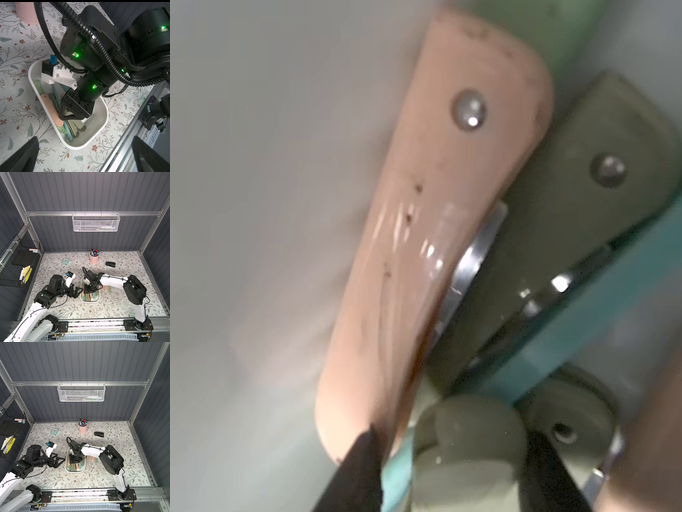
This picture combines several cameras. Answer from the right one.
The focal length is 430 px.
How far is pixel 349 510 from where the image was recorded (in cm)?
7.6

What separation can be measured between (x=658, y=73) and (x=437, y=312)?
0.05 m

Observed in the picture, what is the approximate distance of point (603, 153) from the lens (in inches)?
2.64

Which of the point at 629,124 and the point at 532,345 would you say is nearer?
the point at 629,124

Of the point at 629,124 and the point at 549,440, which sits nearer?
the point at 629,124

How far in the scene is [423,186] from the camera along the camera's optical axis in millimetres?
72

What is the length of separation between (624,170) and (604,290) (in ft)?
0.07

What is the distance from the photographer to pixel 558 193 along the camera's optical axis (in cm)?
7.2

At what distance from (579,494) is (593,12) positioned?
0.07 meters

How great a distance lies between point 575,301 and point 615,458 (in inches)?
1.55

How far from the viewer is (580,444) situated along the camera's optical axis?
0.307 feet

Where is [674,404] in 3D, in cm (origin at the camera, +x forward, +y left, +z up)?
(8.0, -4.6, -2.5)

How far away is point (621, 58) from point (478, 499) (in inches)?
3.27

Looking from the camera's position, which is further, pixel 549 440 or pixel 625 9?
pixel 549 440

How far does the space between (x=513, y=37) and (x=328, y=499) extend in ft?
0.25

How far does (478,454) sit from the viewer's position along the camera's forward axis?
0.281ft

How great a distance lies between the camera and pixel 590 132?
67 mm

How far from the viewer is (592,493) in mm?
100

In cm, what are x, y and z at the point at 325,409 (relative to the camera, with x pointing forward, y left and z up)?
(10.9, 2.3, -3.3)

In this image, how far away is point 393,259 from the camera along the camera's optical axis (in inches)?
3.18

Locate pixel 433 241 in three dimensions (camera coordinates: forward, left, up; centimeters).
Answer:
(7.5, -0.1, 0.3)
